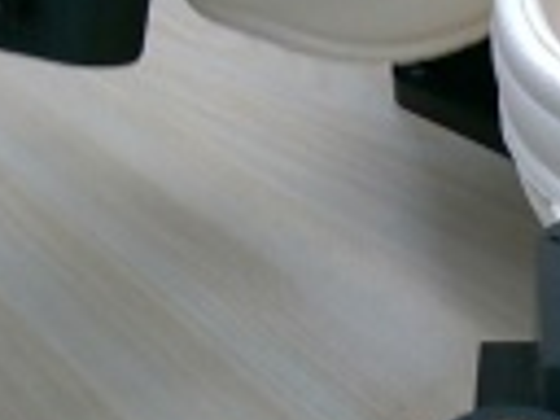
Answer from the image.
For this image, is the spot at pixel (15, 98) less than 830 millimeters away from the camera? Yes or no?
Yes

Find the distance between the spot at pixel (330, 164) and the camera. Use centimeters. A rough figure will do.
32 centimeters

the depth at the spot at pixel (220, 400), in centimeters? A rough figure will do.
25 centimeters

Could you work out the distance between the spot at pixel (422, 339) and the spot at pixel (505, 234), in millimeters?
46 millimeters

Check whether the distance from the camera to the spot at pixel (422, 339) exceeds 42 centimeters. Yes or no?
No

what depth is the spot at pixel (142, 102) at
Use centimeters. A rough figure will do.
37 centimeters

